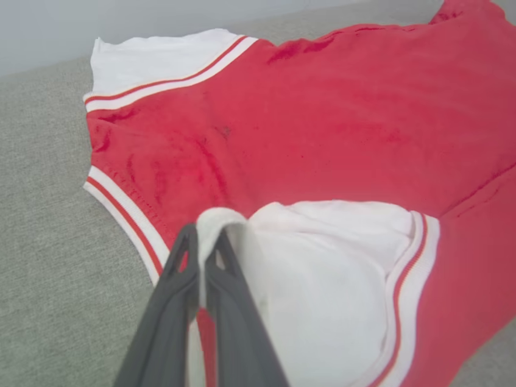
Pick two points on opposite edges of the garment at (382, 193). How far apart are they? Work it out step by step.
Real size ≈ 31.4 cm
Edge pixels: (225, 30), (506, 322)
Apparent size = √((506 - 225)² + (322 - 30)²) = 405 px
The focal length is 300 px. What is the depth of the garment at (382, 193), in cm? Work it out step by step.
Depth = focal length × real size / apparent size = 300 × 31.4 / 405 = 23.3 cm
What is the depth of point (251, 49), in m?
0.272
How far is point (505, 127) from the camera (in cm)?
22.7
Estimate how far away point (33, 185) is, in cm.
19.5
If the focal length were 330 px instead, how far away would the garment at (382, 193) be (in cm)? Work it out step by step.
Depth = focal length × real size / apparent size = 330 × 31.4 / 405 = 25.6 cm
